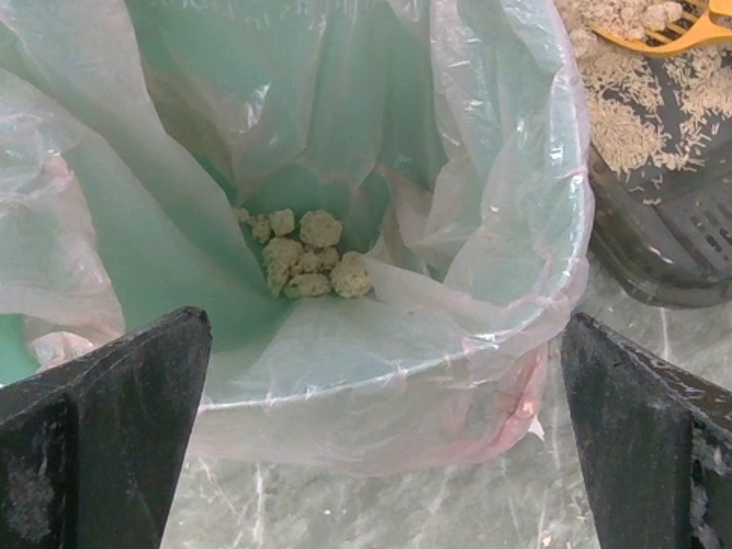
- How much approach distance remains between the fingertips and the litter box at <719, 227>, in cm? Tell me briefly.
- I'd say 18.8 cm.
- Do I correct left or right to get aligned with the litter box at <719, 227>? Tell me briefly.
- I'm going with right.
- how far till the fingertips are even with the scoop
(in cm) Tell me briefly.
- Estimated 29.3 cm.
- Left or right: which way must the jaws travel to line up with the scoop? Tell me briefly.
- The scoop? right.
